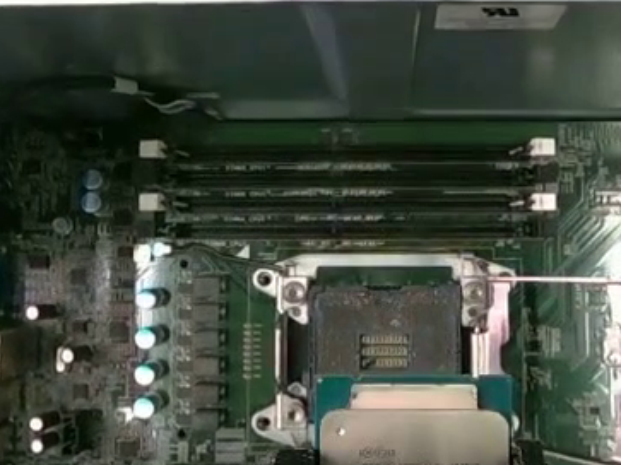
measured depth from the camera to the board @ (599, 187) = 25.9 cm
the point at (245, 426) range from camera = 27.0 cm
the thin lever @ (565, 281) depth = 25.9 cm
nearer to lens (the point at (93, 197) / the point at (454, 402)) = the point at (454, 402)
